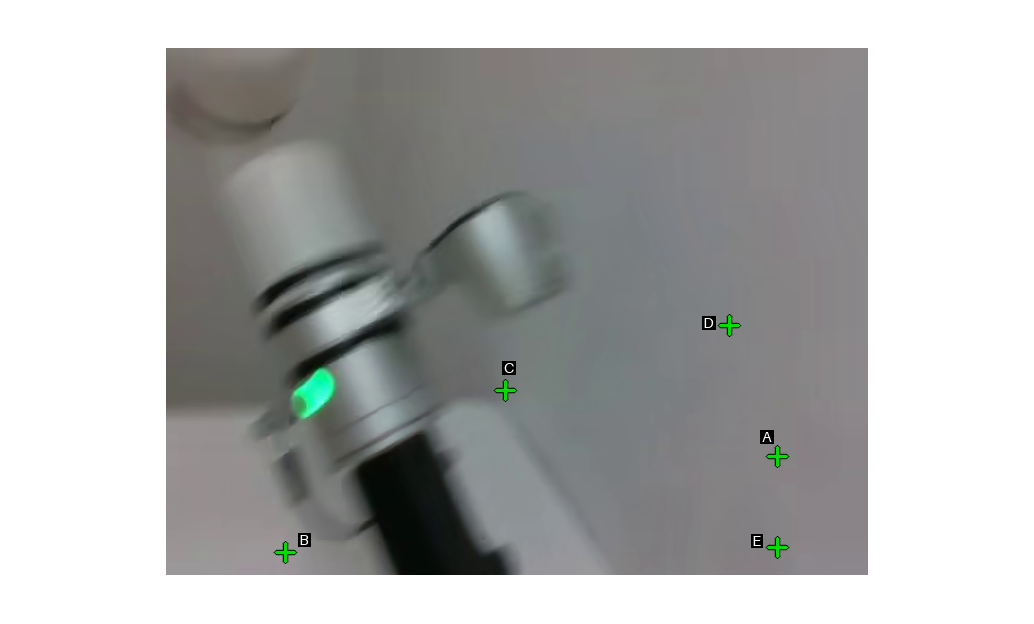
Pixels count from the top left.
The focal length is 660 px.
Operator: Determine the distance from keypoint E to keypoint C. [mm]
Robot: 363
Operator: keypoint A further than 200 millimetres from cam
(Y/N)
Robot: Y.
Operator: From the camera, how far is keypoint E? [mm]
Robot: 485
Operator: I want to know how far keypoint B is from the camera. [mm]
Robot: 534
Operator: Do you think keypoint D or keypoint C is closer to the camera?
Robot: keypoint D
